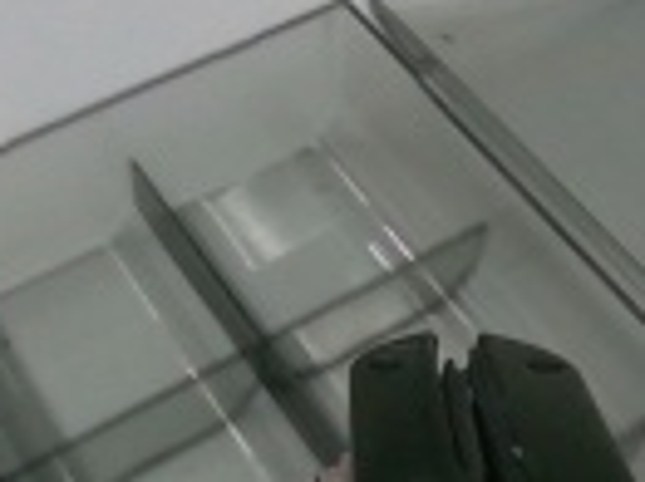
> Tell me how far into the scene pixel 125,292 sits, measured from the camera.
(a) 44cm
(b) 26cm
(b)
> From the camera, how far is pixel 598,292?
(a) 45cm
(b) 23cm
(b)
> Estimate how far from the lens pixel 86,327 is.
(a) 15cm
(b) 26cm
(b)
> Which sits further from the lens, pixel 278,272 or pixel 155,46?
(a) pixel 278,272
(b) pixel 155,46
(b)
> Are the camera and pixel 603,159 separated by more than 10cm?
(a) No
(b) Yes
(b)
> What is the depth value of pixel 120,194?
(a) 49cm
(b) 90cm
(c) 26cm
(c)
